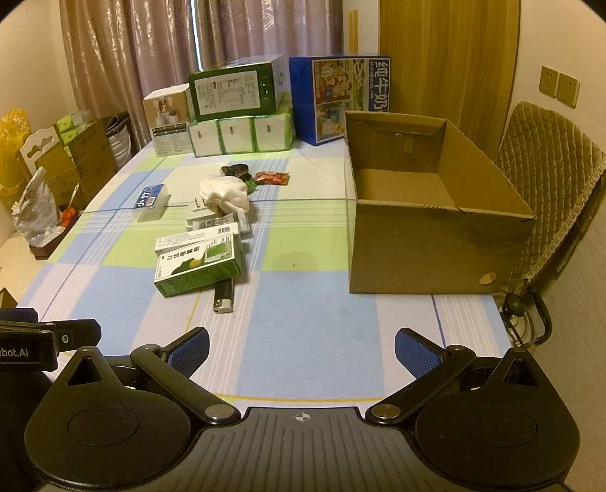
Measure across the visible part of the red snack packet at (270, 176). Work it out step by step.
Physical size ≈ 6.8 cm
Edges: (254, 176), (288, 178)
Size in pixels = sqrt((288 - 254)^2 + (178 - 176)^2) = 34 px
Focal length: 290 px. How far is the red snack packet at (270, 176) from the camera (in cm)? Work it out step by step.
Depth = focal length * physical size / size in pixels = 290 * 6.8 / 34 = 58.0 cm
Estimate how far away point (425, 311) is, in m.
0.32
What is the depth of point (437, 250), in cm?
28.0
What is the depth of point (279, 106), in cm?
62.5
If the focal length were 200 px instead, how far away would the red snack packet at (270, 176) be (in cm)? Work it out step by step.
Depth = focal length * physical size / size in pixels = 200 * 6.8 / 34 = 40.0 cm
